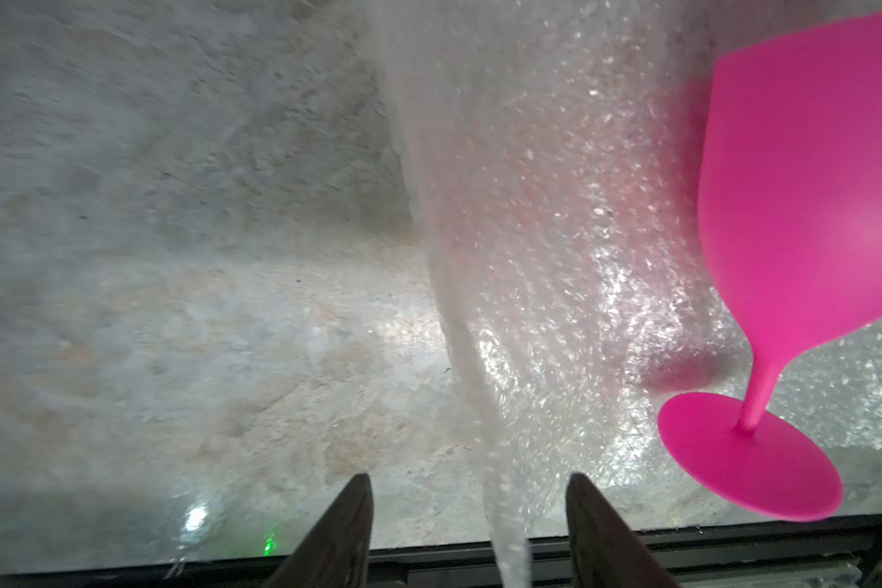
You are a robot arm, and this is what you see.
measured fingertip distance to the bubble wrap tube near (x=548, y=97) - 0.139 m
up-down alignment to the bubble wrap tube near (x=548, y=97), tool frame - 0.095 m up
